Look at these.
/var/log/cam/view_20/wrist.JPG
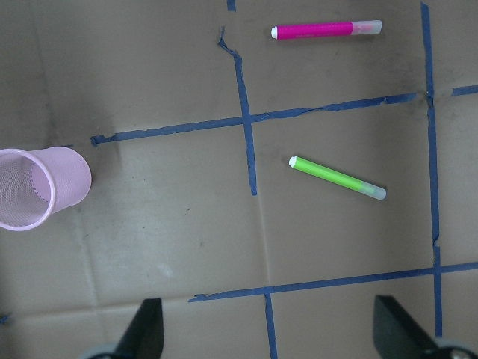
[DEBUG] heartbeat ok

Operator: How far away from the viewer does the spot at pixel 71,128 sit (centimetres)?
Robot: Approx. 45.7 cm
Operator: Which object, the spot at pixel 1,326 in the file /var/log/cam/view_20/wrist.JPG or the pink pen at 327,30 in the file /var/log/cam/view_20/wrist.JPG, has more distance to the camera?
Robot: The spot at pixel 1,326 in the file /var/log/cam/view_20/wrist.JPG
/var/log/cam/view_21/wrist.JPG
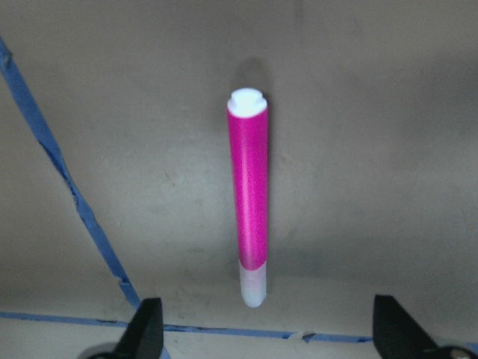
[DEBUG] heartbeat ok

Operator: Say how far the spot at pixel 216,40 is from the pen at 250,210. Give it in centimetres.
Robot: Approx. 7.5 cm
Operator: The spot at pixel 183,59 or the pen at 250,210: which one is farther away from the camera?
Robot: The pen at 250,210
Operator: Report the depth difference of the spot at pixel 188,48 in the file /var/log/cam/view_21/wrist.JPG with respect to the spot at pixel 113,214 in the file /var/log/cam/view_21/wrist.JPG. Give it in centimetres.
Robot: Approx. -6.4 cm
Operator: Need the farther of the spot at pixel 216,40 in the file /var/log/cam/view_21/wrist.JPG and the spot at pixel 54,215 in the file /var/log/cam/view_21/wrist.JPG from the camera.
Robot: The spot at pixel 54,215 in the file /var/log/cam/view_21/wrist.JPG
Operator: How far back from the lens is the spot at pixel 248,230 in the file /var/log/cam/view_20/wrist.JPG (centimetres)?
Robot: Approx. 47.7 cm
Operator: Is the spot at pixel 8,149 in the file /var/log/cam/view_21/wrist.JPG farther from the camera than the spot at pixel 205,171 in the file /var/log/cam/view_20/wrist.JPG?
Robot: No
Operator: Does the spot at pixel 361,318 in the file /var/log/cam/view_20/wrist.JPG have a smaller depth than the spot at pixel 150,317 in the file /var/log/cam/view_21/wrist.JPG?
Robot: No
